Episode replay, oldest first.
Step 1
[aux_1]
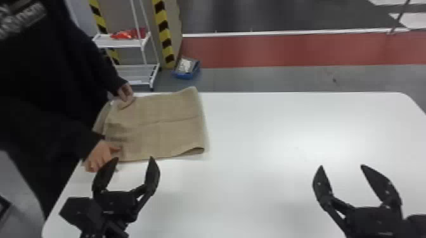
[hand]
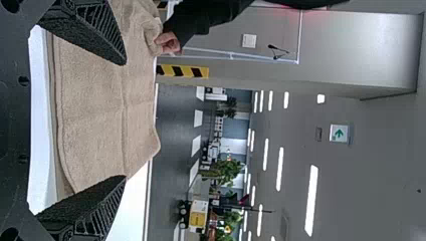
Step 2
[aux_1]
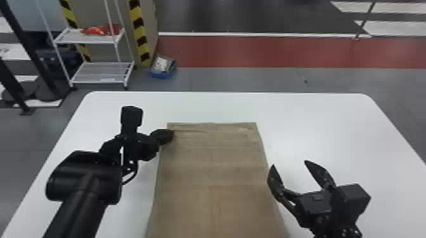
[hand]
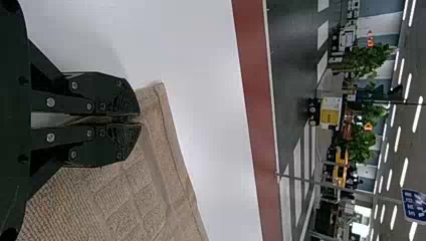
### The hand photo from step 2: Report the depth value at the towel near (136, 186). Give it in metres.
0.22 m

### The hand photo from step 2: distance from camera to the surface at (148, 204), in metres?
0.23 m

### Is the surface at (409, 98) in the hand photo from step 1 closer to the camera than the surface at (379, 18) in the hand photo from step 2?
yep

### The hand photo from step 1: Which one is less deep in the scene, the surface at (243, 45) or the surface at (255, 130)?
the surface at (243, 45)

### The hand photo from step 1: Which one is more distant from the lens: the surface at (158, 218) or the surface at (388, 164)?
the surface at (158, 218)

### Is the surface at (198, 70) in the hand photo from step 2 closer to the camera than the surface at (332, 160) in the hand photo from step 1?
yep

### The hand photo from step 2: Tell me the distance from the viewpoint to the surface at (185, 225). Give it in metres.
0.29 m

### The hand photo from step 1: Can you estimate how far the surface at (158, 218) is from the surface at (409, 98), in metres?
3.90 m

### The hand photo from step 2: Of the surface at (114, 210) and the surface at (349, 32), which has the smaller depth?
the surface at (114, 210)

